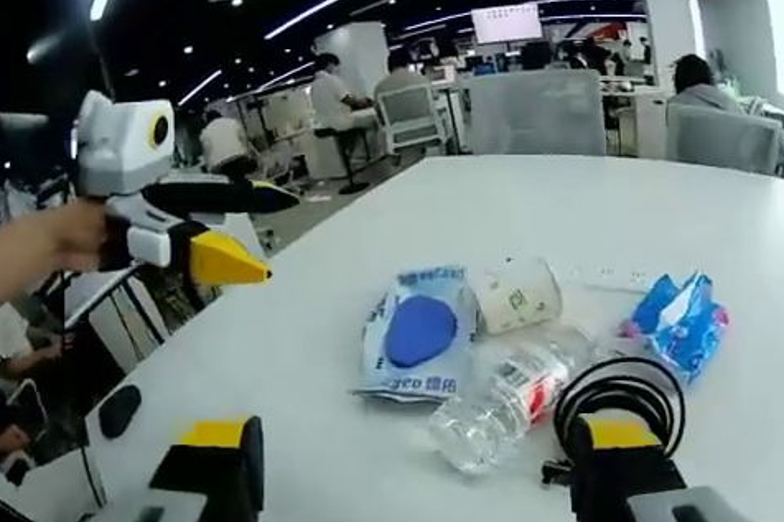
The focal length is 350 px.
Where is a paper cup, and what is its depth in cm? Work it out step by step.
Pixel: (519, 293)
Edges: (509, 261), (525, 325)
Size in the image = √((525 − 509)² + (325 − 261)²) = 66 px
True size ≈ 7.2 cm
Distance from the camera = focal length × true size ÷ size in the image = 350 × 7.2 ÷ 66 = 38.2 cm
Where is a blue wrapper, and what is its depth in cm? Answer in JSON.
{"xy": [681, 325], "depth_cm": 26.6}
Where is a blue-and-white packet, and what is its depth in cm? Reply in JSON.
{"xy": [435, 379], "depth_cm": 32.2}
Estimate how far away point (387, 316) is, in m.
0.43
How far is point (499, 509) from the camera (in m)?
0.21
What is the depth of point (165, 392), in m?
0.40
